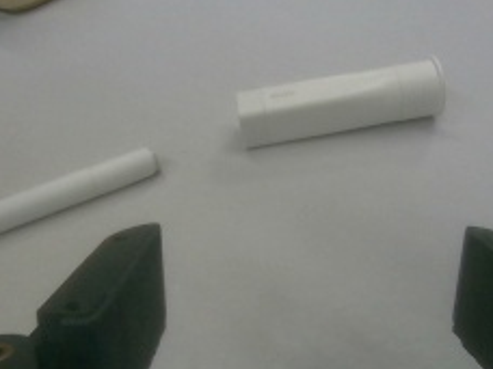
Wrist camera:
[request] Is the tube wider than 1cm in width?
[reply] Yes.
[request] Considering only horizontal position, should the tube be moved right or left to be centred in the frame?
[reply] left
